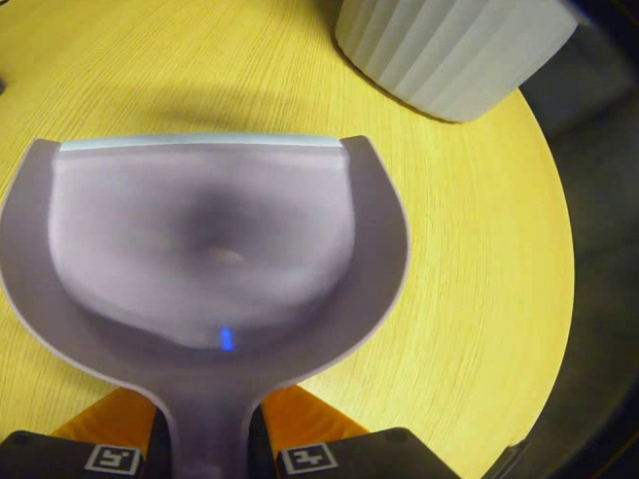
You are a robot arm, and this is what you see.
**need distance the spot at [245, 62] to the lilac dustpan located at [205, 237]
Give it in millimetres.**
About 152 mm.

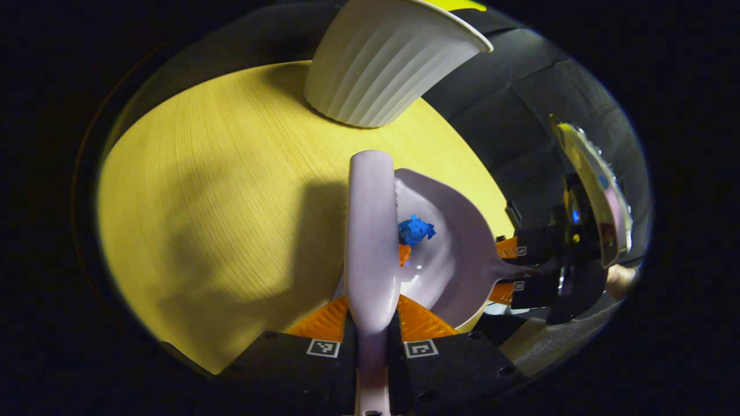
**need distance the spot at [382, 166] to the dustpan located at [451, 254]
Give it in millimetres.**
About 161 mm.

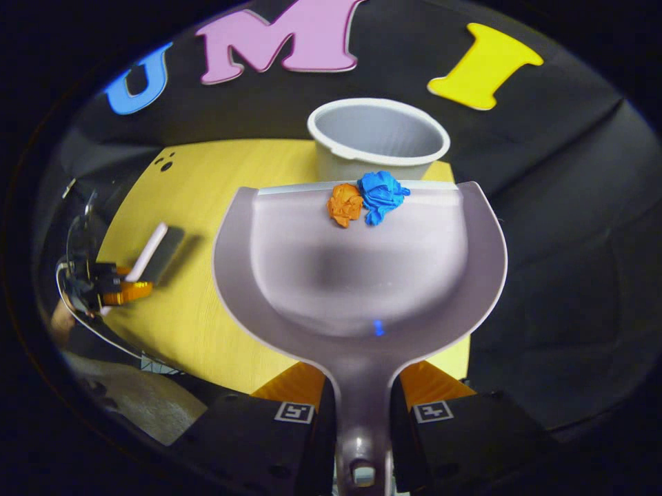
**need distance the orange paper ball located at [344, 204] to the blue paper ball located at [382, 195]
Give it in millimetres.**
About 32 mm.

